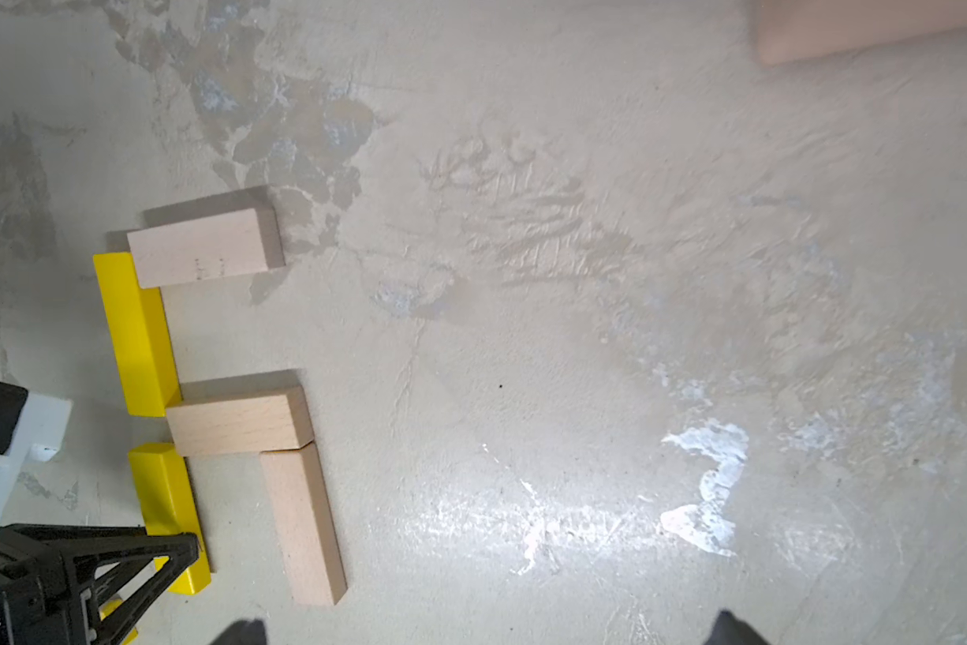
<question>How wide is the yellow block near x=134, y=309 from the gripper's point of view?
Options: 49 mm | 32 mm</question>
<answer>32 mm</answer>
